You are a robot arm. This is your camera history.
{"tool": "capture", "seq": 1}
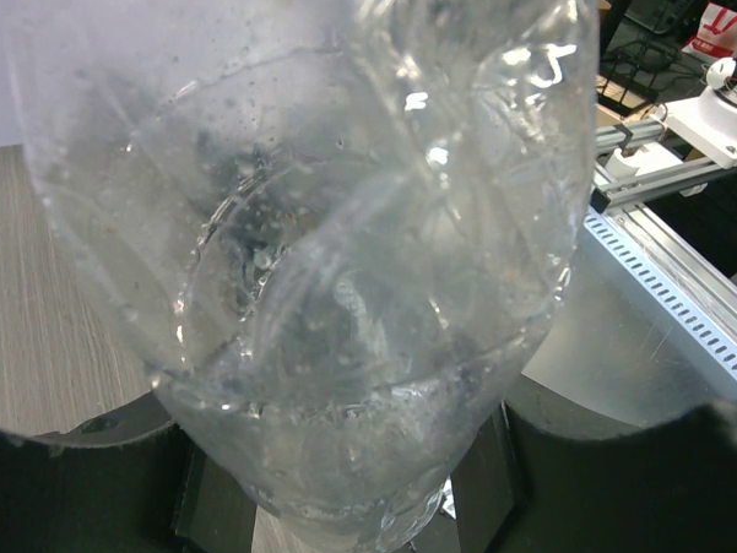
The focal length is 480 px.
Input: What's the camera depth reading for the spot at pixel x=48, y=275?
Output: 48.5 cm
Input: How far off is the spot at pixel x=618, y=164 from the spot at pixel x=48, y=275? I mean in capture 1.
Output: 76.8 cm
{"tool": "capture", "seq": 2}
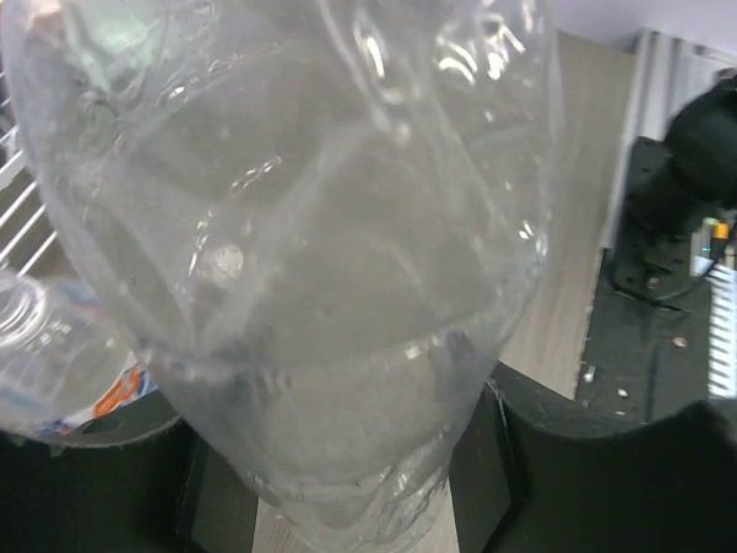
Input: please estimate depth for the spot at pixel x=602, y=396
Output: 38.3 cm
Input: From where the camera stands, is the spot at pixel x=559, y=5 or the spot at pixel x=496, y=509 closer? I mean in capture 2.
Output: The spot at pixel x=496, y=509
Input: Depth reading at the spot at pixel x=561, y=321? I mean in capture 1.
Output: 54.0 cm
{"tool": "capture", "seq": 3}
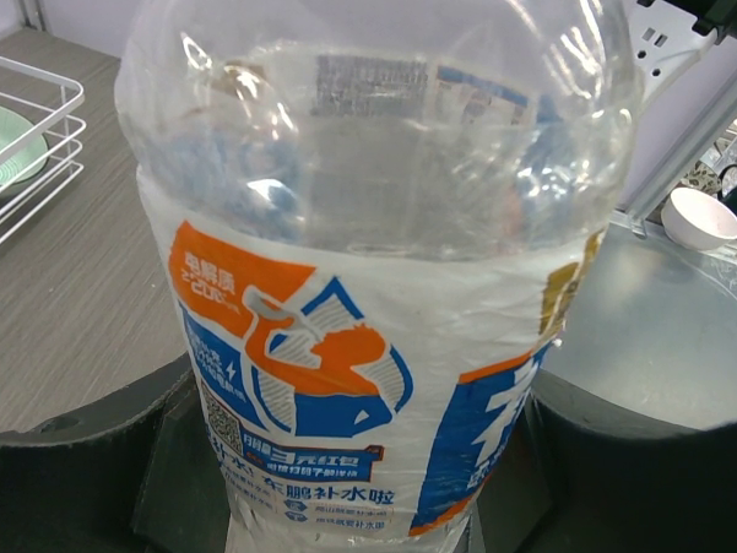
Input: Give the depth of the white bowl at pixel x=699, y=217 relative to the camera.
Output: 76.5 cm
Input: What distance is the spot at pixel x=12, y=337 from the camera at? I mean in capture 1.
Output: 43.6 cm
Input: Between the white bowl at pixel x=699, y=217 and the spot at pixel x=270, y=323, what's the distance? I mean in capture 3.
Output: 89.3 cm
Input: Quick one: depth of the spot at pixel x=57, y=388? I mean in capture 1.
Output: 41.3 cm
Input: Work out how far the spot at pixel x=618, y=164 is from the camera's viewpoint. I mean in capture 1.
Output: 73.0 cm
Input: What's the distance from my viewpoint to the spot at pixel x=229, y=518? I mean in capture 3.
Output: 12.1 cm
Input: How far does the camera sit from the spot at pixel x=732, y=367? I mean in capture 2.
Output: 40.7 cm
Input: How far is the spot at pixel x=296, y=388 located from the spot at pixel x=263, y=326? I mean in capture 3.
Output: 1.0 cm
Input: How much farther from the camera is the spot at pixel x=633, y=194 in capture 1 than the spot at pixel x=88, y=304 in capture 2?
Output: 46.0 cm
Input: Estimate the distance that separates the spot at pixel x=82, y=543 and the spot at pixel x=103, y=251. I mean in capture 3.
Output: 50.0 cm
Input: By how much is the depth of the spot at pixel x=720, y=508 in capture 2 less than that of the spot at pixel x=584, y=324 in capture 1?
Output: 50.6 cm
